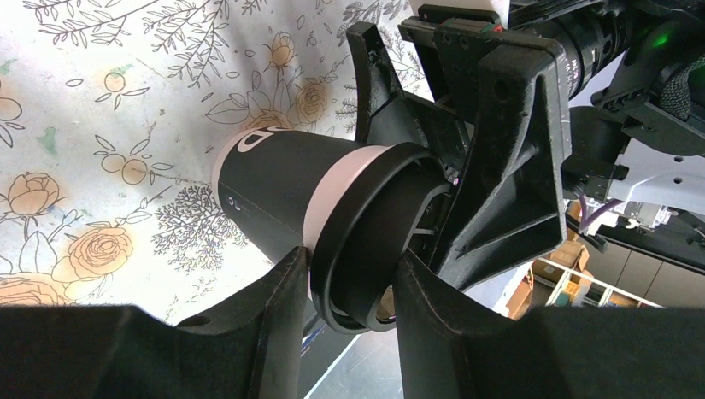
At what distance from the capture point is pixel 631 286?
3685 millimetres

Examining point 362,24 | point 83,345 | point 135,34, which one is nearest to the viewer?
point 83,345

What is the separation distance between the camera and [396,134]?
215 mm

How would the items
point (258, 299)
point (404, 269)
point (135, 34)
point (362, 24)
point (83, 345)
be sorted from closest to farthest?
point (83, 345), point (258, 299), point (404, 269), point (135, 34), point (362, 24)

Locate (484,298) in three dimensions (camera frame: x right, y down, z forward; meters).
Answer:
(0.253, 0.189, 0.695)

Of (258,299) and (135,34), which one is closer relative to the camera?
(258,299)

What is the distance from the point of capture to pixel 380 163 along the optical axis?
5.41 inches

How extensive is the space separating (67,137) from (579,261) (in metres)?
4.451

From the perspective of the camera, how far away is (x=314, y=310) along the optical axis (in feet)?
1.060

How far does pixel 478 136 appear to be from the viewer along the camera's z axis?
0.135 metres

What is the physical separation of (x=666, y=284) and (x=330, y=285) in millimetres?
4727

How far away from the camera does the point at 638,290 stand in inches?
143.76

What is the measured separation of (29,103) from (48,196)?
0.039m

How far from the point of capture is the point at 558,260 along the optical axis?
12.650 ft

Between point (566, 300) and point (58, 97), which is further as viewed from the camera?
point (566, 300)

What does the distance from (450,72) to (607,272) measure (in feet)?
15.090

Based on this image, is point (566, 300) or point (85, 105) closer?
point (85, 105)

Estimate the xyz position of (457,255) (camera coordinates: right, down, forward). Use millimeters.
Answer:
(46, 24, 160)

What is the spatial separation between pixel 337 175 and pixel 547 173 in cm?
8.2

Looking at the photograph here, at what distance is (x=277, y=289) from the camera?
9.5 centimetres

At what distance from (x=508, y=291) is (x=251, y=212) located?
0.776 meters

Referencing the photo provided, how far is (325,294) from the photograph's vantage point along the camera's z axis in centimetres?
13.4

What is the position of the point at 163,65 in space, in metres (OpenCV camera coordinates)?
(-0.089, -0.063, 0.174)
